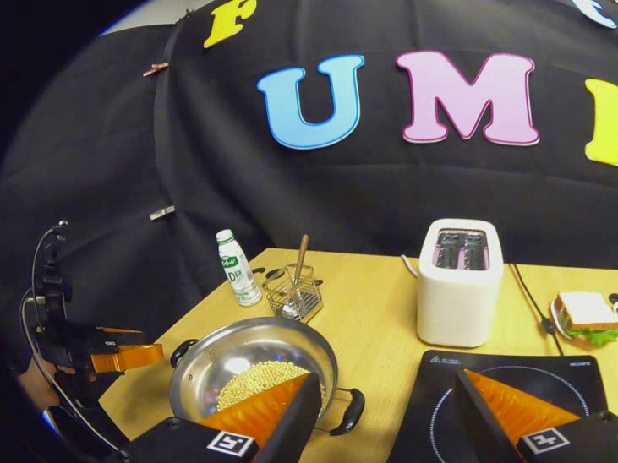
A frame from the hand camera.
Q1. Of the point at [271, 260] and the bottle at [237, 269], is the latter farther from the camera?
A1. No

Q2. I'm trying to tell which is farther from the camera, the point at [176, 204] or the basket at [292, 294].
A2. The point at [176, 204]

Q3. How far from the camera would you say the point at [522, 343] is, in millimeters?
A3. Roughly 319 mm

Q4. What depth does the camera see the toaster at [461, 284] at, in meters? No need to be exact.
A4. Roughly 0.33 m

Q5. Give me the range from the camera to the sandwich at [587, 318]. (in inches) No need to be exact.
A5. Roughly 10 in

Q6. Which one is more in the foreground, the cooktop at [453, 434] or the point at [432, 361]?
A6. The cooktop at [453, 434]

